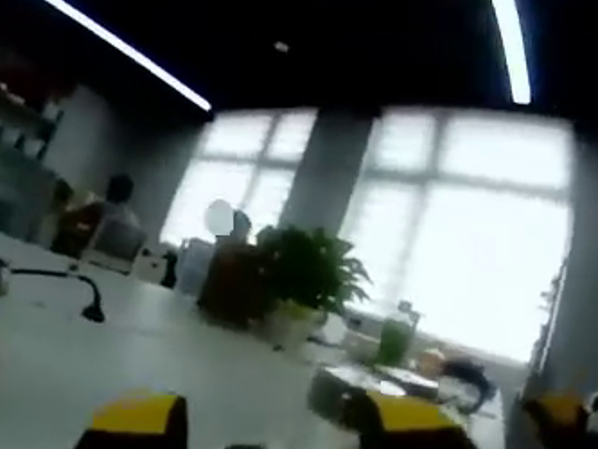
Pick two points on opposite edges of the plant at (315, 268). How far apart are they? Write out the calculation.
Physical size ≈ 31.3 cm
Opposite edges: (262, 264), (366, 273)
Size in pixels = √((366 - 262)² + (273 - 264)²) = 104 px
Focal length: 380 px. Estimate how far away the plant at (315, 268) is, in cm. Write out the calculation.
Depth = focal length × physical size / size in pixels = 380 × 31.3 / 104 = 114.4 cm
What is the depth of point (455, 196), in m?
2.536
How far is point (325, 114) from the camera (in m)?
3.538
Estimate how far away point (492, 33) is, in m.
2.089
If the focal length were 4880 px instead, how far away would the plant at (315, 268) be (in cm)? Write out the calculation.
Depth = focal length × physical size / size in pixels = 4880 × 31.3 / 104 = 1468.7 cm
